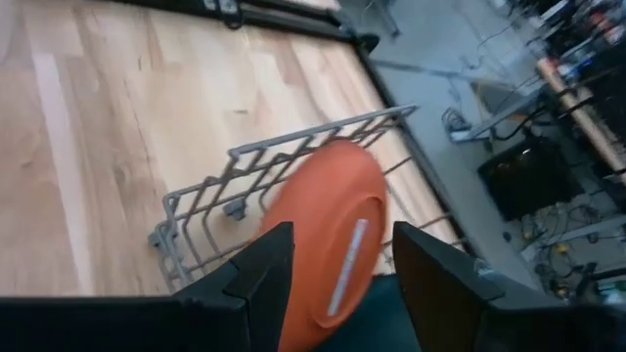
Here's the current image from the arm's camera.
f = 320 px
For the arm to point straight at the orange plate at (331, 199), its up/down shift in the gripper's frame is 4.1 centimetres down.
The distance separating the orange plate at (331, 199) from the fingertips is 12.3 centimetres.
